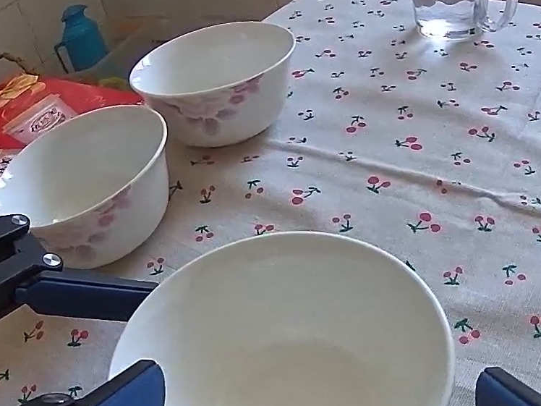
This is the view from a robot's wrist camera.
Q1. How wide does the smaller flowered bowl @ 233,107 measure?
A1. Something like 9 cm.

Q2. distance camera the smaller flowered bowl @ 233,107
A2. Approximately 31 cm.

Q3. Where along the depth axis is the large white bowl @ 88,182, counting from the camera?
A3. I'd say 32 cm.

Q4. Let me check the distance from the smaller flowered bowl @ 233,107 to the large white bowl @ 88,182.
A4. About 10 cm, straight-line.

